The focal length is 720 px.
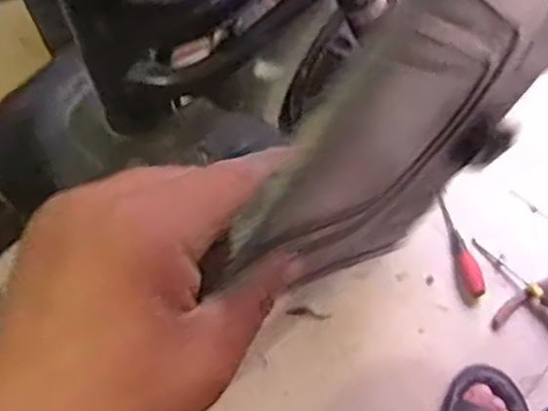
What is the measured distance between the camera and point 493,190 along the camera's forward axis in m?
1.047

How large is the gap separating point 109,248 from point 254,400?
0.718 meters

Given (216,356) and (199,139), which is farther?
(199,139)

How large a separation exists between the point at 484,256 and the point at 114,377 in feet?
2.680

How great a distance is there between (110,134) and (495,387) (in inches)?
21.83

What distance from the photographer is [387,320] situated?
95.0cm

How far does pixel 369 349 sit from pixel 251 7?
535 mm

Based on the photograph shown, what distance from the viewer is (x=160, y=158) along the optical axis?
0.643m

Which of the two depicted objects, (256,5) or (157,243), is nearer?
(157,243)

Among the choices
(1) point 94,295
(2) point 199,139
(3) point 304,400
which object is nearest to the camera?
(1) point 94,295

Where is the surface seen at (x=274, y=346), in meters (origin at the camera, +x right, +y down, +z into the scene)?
(0.002, 0.185, 0.938)

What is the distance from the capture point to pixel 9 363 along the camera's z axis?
0.792 ft

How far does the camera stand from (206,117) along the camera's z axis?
0.658 metres

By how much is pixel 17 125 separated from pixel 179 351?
0.497m

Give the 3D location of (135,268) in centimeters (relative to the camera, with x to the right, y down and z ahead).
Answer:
(-4.5, 2.1, 24.0)

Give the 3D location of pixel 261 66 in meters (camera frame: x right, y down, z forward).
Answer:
(-0.011, -0.136, 0.703)

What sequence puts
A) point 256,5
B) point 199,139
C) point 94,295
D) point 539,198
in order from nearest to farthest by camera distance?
point 94,295 → point 256,5 → point 199,139 → point 539,198

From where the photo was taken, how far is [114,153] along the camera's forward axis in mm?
655

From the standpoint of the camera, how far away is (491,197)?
1.046 meters

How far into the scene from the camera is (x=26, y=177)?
68.3 centimetres

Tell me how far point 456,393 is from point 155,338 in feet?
2.329

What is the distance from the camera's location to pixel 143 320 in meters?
0.241
